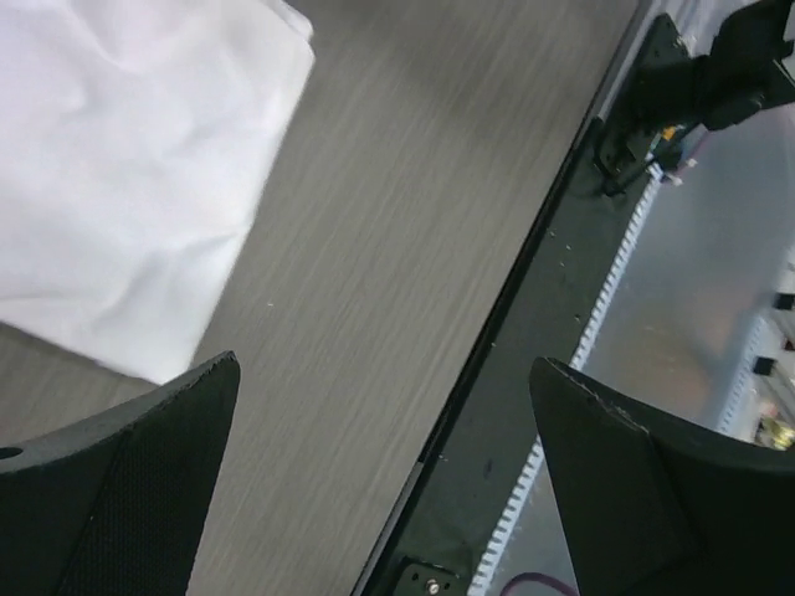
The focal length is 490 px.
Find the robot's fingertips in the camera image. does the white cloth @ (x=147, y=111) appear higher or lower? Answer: higher
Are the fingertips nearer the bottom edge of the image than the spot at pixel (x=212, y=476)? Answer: no
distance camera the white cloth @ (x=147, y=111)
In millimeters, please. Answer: approximately 239 mm
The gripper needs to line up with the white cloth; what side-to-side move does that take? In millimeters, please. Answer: left: 120 mm
